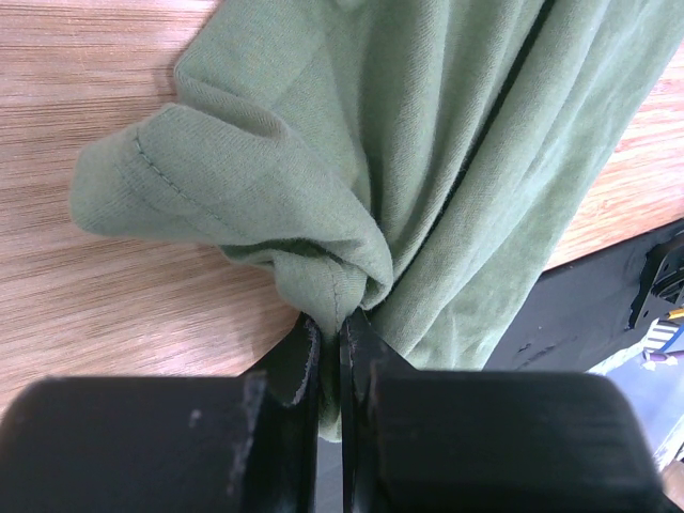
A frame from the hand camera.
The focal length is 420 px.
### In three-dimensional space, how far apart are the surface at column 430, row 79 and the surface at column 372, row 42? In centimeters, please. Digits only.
2.0

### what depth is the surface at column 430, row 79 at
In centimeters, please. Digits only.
12.5

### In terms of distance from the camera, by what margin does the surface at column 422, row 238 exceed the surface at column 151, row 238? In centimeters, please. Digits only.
4.5

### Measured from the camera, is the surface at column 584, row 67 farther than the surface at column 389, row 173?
yes

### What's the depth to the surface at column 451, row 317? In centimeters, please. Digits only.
18.5

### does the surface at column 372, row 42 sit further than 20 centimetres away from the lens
no

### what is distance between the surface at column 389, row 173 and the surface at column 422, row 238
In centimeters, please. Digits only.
3.0

